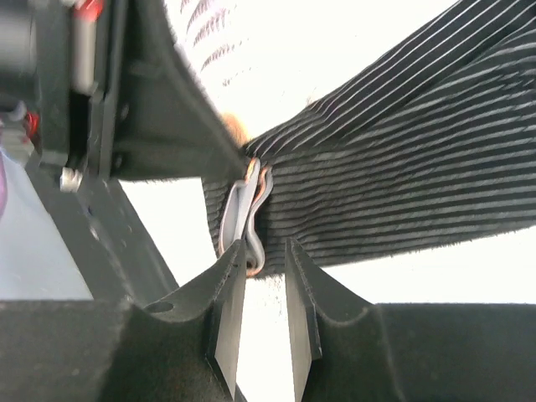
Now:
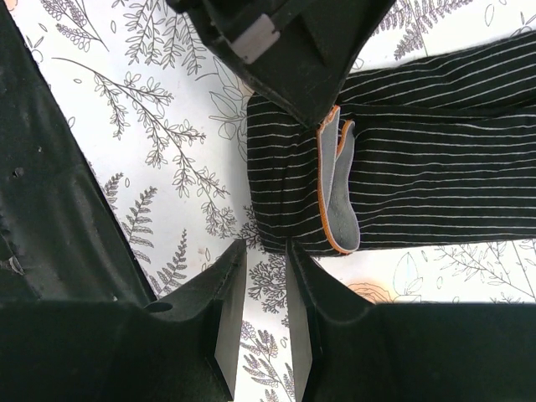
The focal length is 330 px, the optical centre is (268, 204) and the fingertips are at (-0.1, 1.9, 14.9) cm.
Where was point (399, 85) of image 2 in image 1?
[287, 135]
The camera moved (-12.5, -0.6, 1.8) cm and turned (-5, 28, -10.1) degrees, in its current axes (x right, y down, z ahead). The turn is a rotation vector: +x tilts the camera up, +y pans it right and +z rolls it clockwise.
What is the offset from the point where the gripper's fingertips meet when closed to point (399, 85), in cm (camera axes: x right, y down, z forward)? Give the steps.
Same point in image 1: (287, 135)
Lens distortion: small
Corrected for the turn = (287, 135) rotated by (5, -28, 10.1) degrees = (132, 86)
Shift in x = 132 − 399 = -267 px
Pixels from centre = 132 − 268 = -136 px
Depth = (focal length × move right − pixels from centre × move ahead) / shift = (330 × (-12.5) − (-136) × 1.8) / (-267) = (-4125 − (-244.8)) / (-267) = -3880.2 / (-267) = 14.5 cm
Right of the camera = (x − centre x) × depth / focal length = (399 − 268) × 14.5 / 330 = 5.8 cm
Down from the camera = (y − centre y) × depth / focal length = (85 − 204) × 14.5 / 330 = -5.2 cm
Offset = (right, down, depth) − fingertips = (5.8, -5.2, 14.5) − (-0.1, 1.9, 14.9) = (5.9, -7.1, -0.4) cm
Between the fingers? no
